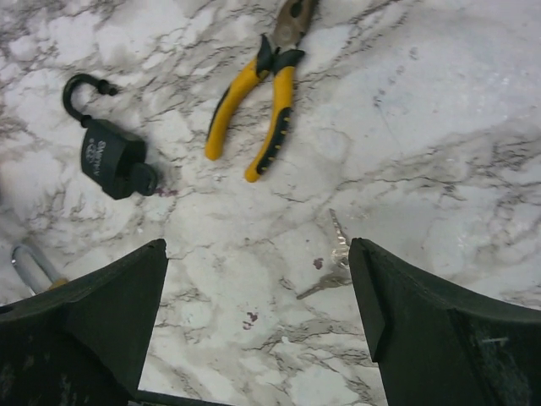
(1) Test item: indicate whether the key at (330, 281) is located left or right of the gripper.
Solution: Right
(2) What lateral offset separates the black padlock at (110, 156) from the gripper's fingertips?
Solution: 12.7 cm to the left
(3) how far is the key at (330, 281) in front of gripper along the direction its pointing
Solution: ~3.7 cm
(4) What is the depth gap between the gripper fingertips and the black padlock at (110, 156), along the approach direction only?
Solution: ~12.3 cm
